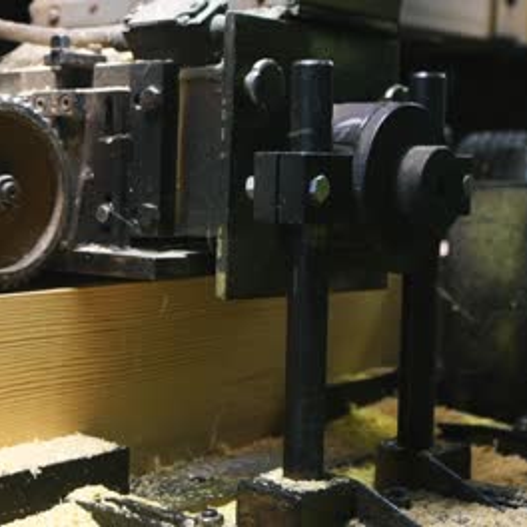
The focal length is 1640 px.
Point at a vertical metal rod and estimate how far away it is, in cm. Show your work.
Pixel: (308, 288)
Opposite edges: (304, 476), (312, 60)
Size in the image = √((312 − 304)² + (476 − 60)²) = 416 px
Real size ≈ 26.0 cm
Depth = focal length × real size ÷ size in the image = 1640 × 26.0 ÷ 416 = 102.5 cm
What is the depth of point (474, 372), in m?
1.45
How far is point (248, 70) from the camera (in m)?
1.07
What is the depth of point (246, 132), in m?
1.07
